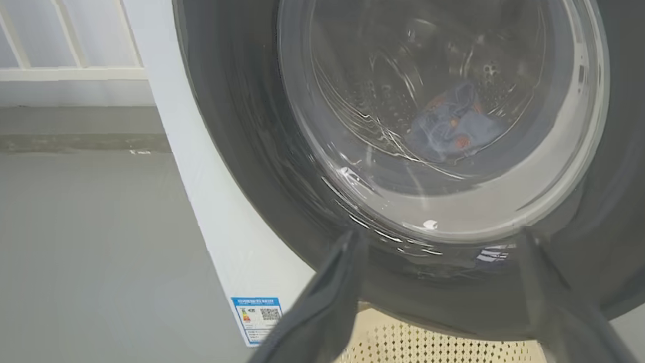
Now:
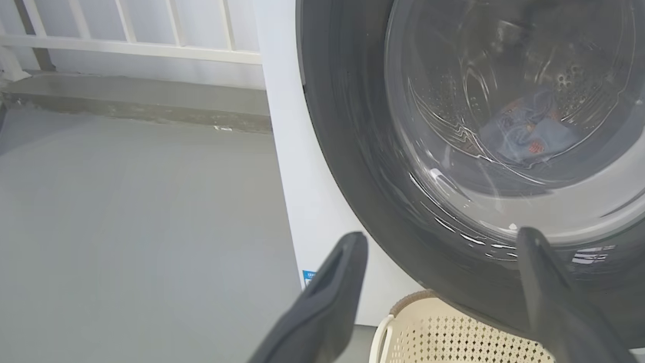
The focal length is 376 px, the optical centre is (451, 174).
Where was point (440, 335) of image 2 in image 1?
[389, 344]
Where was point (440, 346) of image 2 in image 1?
[391, 355]
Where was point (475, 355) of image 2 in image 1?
[428, 358]
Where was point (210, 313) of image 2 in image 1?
[137, 356]
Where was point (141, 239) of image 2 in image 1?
[53, 284]
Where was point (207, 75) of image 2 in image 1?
[116, 96]
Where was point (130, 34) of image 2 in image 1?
[23, 60]
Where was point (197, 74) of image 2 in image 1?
[104, 95]
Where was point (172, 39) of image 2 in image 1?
[72, 60]
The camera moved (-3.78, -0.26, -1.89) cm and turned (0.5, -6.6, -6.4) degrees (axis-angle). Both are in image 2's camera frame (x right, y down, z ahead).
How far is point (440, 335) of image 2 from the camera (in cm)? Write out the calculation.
Match in image 1: (389, 344)
Lens distortion: small
Without the rotation = (389, 344) rotated by (-0.5, 6.6, 6.4) degrees = (414, 340)
Shift in x = 414 - 440 = -26 px
Pixels from centre = 414 - 451 = -37 px
Depth = (focal length · move right - pixels from centre · move ahead) / shift = (376 · (-3.78) - (-37) · (-1.89)) / (-26) = (-1421.28 - 69.93) / (-26) = -1491.21 / (-26) = 57.4 cm
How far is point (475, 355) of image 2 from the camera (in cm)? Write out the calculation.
Match in image 1: (428, 358)
Lens distortion: small
Without the rotation = (428, 358) rotated by (-0.5, 6.6, 6.4) degrees = (451, 360)
Shift in x = 451 - 475 = -24 px
Pixels from centre = 451 - 451 = 0 px
Depth = (focal length · move right - pixels from centre · move ahead) / shift = (376 · (-3.78) - 0 · (-1.89)) / (-24) = (-1421.28 - 0) / (-24) = -1421.28 / (-24) = 59.2 cm
